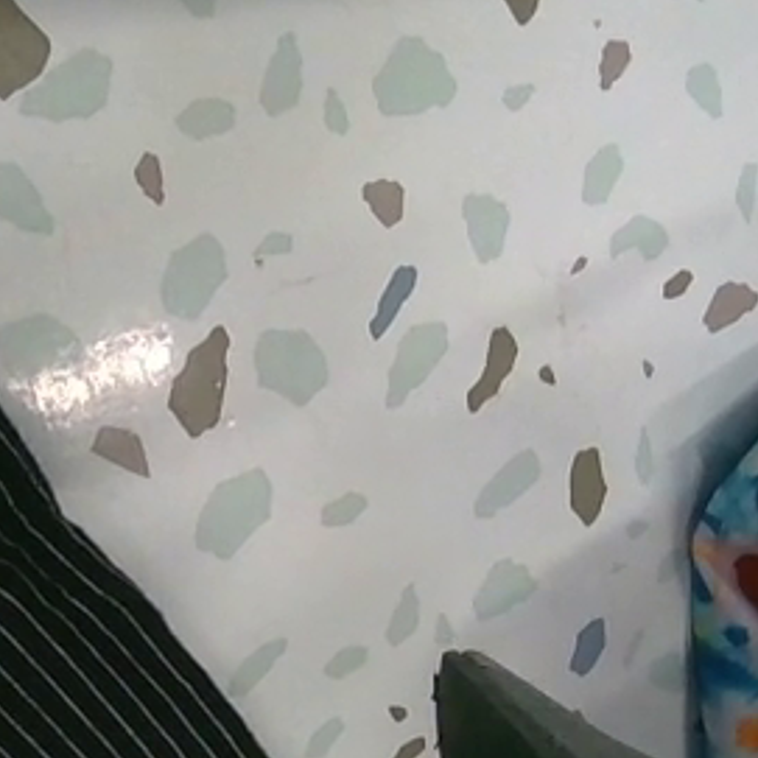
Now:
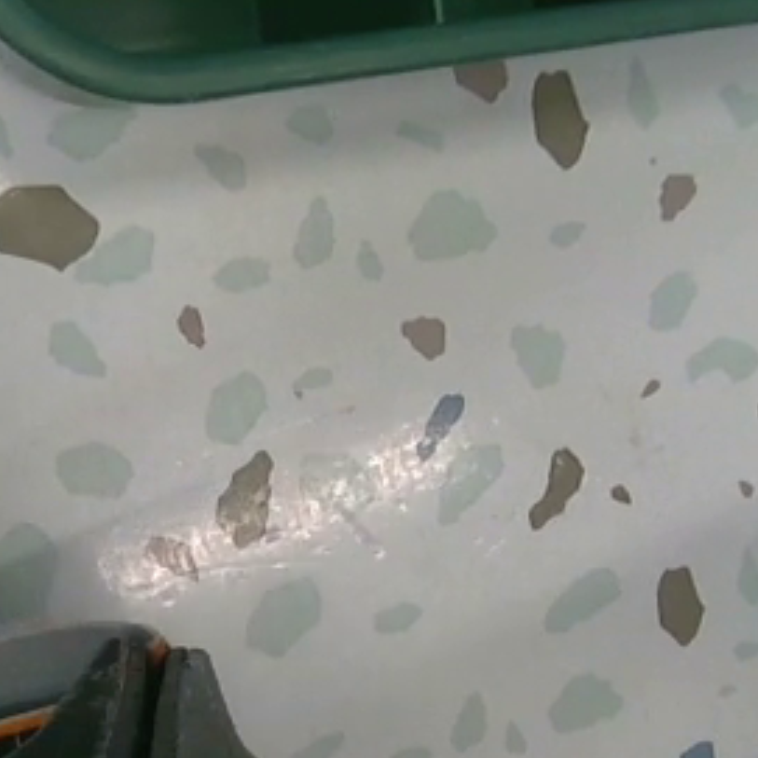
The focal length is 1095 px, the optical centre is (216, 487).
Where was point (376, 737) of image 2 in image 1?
[318, 637]
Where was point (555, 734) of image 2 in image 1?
[477, 622]
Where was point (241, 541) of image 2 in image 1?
[195, 430]
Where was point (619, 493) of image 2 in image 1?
[545, 374]
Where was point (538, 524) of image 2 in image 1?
[475, 406]
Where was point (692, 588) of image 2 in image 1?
[598, 469]
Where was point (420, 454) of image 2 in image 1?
[373, 332]
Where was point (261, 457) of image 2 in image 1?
[218, 334]
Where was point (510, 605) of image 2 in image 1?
[446, 492]
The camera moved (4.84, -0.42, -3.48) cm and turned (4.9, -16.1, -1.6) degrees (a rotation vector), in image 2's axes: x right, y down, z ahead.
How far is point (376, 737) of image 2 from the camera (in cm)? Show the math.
Match in image 1: (318, 637)
Lens distortion: small
Without the rotation = (318, 637) rotated by (-4.9, 16.1, 1.6) degrees = (644, 756)
Disparity in x = 644 - 376 = 268 px
Pixels from centre = 644 - 216 = 428 px
Depth = (focal length · move right - pixels from centre · move ahead) / disparity = (1095 · 4.84 - 428 · (-3.48)) / 268 = (5299.8 - (-1489.44)) / 268 = 6789.24 / 268 = 25.3 cm
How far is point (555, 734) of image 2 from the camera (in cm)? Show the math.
Match in image 1: (477, 622)
Lens distortion: small
Without the rotation = (477, 622) rotated by (-4.9, 16.1, 1.6) degrees = (837, 754)
Disparity in x = 837 - 555 = 282 px
Pixels from centre = 837 - 216 = 621 px
Depth = (focal length · move right - pixels from centre · move ahead) / disparity = (1095 · 4.84 - 621 · (-3.48)) / 282 = (5299.8 - (-2161.08)) / 282 = 7460.88 / 282 = 26.5 cm
